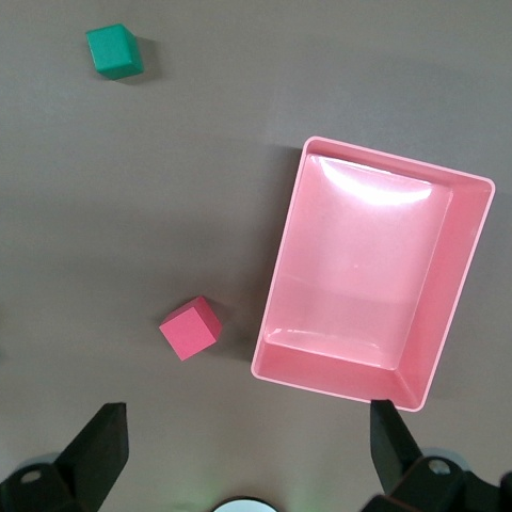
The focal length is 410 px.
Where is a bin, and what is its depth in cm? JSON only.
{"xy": [370, 288], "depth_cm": 62.3}
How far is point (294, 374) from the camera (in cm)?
57.5
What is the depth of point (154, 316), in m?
0.641
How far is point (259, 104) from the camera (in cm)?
57.6
